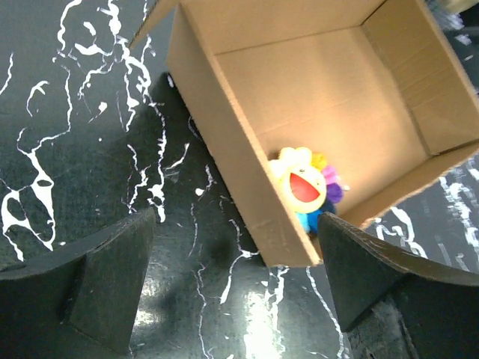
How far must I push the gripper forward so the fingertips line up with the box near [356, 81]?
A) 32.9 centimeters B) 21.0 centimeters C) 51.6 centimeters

B)

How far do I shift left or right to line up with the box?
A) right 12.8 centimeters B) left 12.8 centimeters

A)

